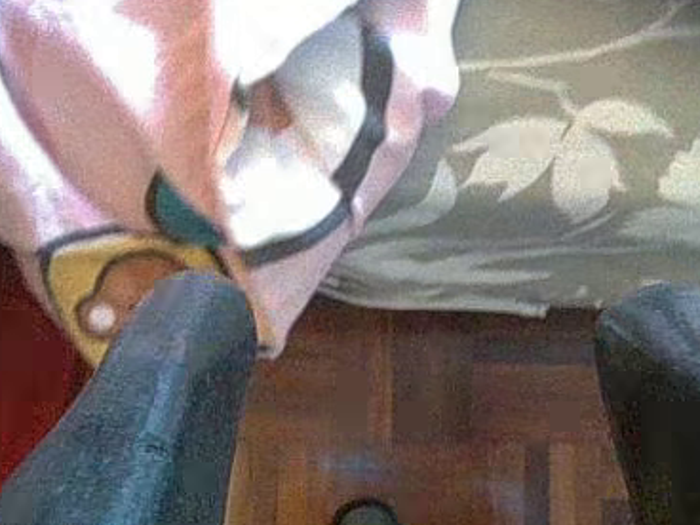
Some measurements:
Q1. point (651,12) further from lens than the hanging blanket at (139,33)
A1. Yes

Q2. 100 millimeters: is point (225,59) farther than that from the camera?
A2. Yes

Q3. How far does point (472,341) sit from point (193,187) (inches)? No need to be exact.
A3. 20 inches or so.

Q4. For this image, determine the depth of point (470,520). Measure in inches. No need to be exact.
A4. 28 inches or so.

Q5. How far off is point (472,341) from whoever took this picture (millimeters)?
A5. Estimated at 724 millimeters.

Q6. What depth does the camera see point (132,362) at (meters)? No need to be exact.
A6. Somewhere near 0.08 meters.

